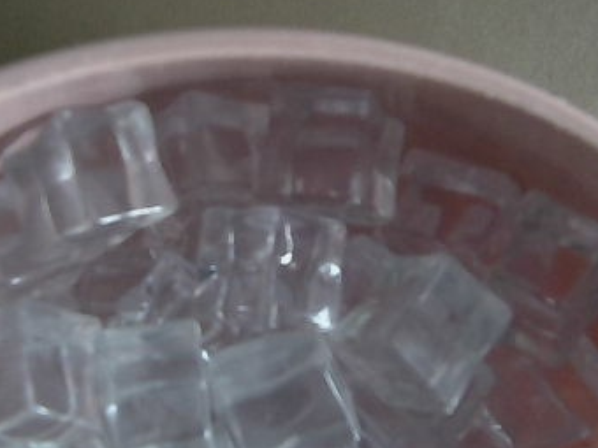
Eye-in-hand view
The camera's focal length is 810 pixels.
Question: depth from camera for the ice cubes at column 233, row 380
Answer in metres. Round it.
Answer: 0.16 m

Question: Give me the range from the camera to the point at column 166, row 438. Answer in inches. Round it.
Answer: 6 in

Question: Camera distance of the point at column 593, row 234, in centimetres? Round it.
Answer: 15 cm

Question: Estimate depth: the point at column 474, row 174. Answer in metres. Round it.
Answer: 0.16 m

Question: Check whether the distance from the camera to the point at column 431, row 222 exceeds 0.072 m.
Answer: yes

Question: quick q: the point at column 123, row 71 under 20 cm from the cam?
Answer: yes

